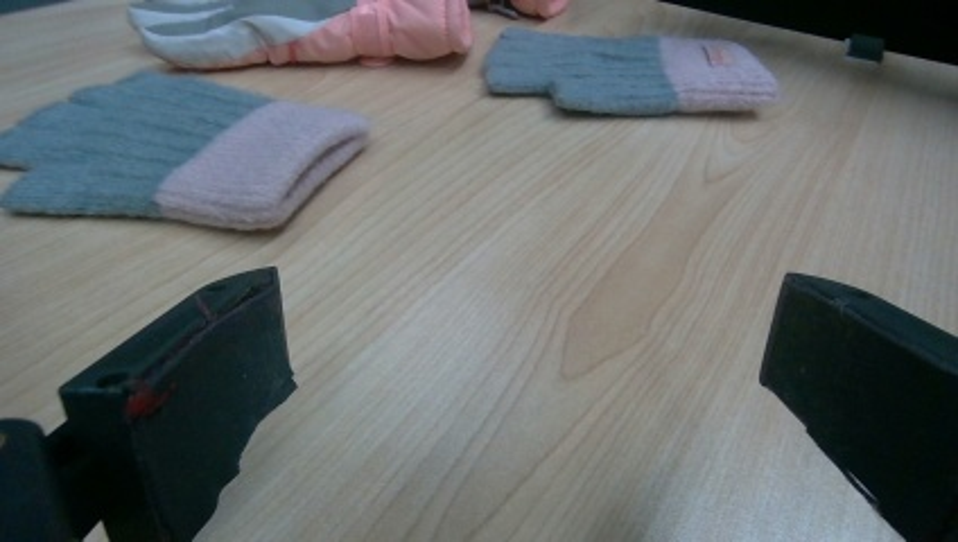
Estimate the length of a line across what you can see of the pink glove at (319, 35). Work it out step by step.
Physical span: about 18.3 cm
Opposite edges: (141, 35), (471, 35)
Apparent span = 471 - 141 = 330 px
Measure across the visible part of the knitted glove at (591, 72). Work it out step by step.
Physical span: about 15.3 cm
Opposite edges: (487, 66), (775, 84)
Apparent span = sqrt((775 - 487)^2 + (84 - 66)^2) = 289 px
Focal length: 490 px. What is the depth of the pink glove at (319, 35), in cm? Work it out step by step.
Depth = focal length * physical span / apparent span = 490 * 18.3 / 330 = 27.2 cm
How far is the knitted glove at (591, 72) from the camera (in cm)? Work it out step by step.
Depth = focal length * physical span / apparent span = 490 * 15.3 / 289 = 25.9 cm
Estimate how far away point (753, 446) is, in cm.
12.8
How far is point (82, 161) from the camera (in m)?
0.201
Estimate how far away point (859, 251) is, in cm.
18.6
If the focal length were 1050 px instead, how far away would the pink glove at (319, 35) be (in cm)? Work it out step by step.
Depth = focal length * physical span / apparent span = 1050 * 18.3 / 330 = 58.2 cm
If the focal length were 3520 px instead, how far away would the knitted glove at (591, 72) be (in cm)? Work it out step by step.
Depth = focal length * physical span / apparent span = 3520 * 15.3 / 289 = 186.4 cm
